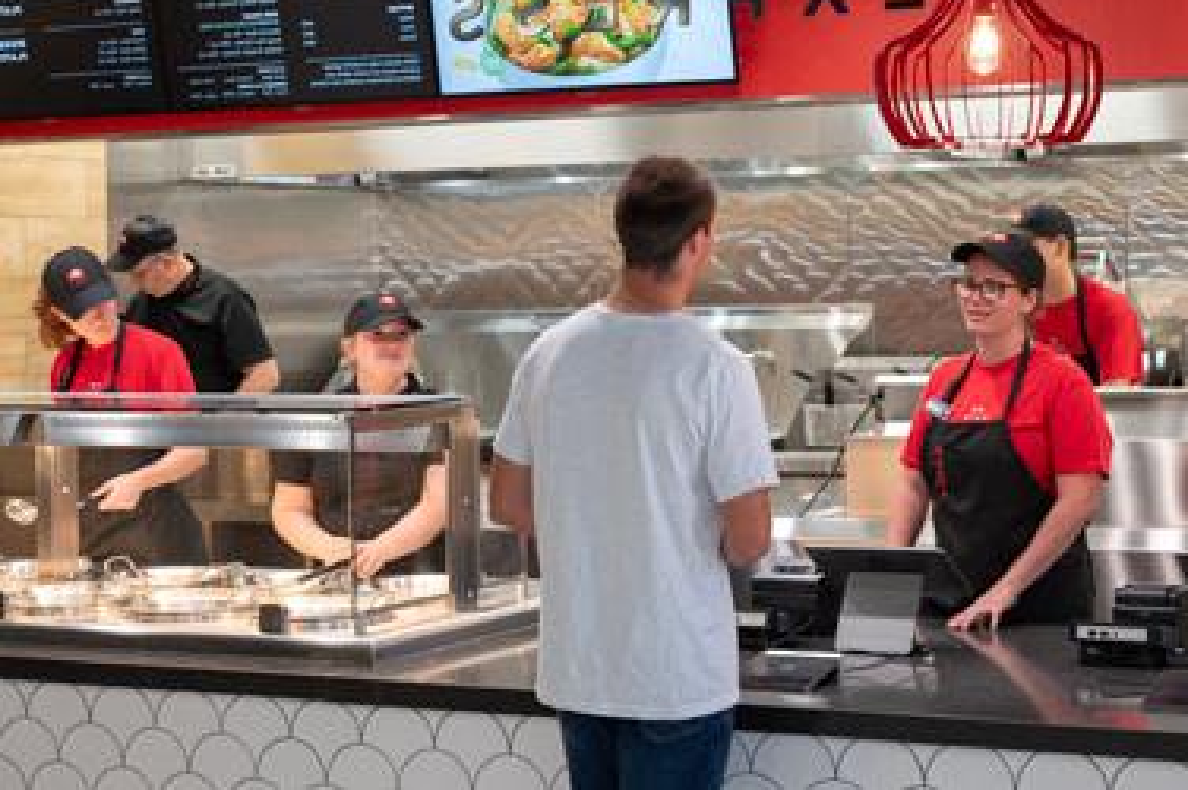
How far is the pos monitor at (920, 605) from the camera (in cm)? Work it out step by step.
Edge pixels: (818, 599), (964, 599)
Actual size ≈ 23.5 cm
Size in the image = 964 - 818 = 146 px
Focal length ≈ 2220 px
Depth = focal length · actual size / size in the image = 2220 · 23.5 / 146 = 357.3 cm
